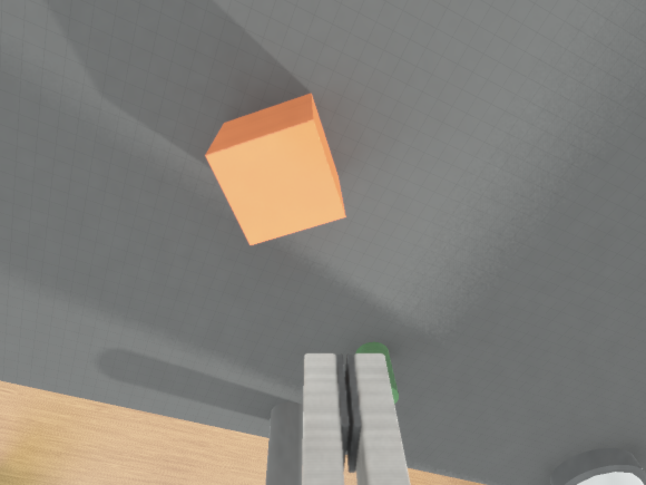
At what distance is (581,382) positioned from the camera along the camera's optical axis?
359 mm

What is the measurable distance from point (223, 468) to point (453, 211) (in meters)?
1.919

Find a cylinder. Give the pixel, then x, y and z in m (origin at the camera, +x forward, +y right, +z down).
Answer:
[285, 453], at (0.317, -0.029, 0.165)

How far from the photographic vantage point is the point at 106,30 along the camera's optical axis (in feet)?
0.635

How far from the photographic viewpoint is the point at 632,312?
31.4 cm

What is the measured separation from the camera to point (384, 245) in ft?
0.886

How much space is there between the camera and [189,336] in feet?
1.009

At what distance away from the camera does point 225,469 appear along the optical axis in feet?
5.906

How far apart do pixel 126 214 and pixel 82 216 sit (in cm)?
2.7

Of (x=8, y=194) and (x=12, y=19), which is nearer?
(x=12, y=19)

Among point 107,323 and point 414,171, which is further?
point 107,323

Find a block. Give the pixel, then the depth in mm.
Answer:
(277,171), 183 mm

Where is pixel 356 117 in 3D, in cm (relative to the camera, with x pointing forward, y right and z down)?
(22.2, 1.9, -7.0)

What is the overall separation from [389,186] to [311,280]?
87 mm

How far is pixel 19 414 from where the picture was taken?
1530mm

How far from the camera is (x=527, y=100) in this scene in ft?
0.726

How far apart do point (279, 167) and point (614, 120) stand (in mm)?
198

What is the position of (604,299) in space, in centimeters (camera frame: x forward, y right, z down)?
(30.5, 21.4, 4.3)

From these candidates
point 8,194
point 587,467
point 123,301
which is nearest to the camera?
point 8,194
